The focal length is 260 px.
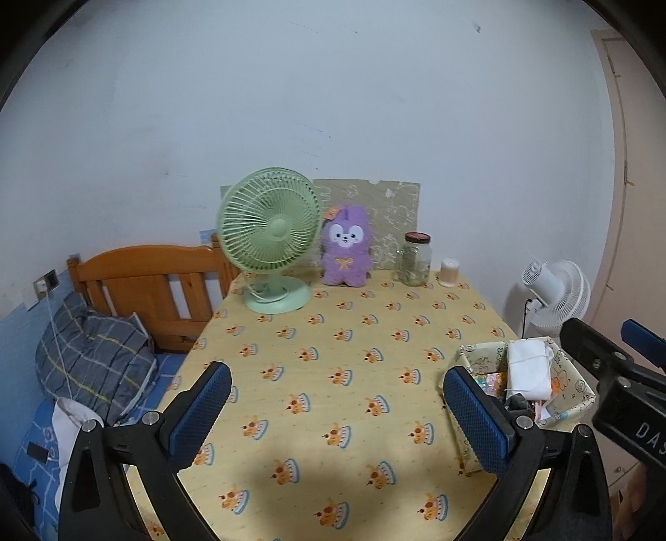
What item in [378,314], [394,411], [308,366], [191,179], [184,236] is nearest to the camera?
[394,411]

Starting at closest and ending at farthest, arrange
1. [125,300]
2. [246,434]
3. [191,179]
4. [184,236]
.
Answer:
[246,434] < [191,179] < [184,236] < [125,300]

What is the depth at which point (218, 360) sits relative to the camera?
17.10 inches

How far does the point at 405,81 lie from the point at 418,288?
2.013 ft

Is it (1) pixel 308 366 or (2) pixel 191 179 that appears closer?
(1) pixel 308 366

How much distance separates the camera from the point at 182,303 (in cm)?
82.9

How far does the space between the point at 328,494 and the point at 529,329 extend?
876 millimetres

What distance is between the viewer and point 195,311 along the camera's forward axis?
2.731 feet

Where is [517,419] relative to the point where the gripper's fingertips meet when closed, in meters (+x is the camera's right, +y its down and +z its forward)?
(0.062, 0.009, -0.068)

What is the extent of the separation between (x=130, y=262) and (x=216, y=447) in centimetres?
82.6

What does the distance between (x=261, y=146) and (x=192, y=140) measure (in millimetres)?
232

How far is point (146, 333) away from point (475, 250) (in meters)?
1.267

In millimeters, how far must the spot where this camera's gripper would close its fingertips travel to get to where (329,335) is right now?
385

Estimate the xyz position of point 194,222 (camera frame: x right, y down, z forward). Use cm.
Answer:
(-45.0, -21.9, 70.9)

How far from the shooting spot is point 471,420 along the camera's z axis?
79 mm

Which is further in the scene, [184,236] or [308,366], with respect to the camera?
[184,236]

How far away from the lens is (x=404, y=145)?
0.627m

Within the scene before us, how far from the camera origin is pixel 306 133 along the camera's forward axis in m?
0.610

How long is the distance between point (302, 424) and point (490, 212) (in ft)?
2.674

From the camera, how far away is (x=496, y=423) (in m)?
0.064

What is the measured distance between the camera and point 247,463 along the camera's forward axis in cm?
26.0

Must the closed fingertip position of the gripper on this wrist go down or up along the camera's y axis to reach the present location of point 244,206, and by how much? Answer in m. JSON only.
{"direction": "up", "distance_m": 0.186}

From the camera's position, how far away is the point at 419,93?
1.792 feet

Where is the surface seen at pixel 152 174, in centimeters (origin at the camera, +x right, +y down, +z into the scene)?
(-60.4, -38.5, 62.1)

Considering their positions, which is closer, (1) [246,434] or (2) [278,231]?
(1) [246,434]

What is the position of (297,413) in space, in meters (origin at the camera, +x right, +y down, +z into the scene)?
(-0.056, 0.179, 0.341)

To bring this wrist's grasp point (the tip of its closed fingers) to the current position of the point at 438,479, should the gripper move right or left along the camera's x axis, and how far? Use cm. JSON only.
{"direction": "right", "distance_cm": 12.7}
